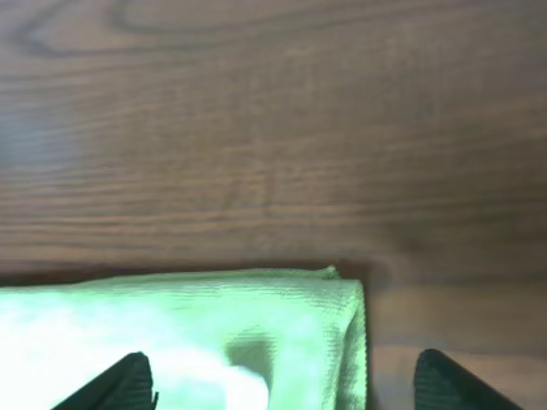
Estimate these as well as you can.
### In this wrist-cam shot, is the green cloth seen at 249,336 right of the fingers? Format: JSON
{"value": false}

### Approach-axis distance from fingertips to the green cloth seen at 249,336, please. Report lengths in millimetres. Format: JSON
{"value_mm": 73}

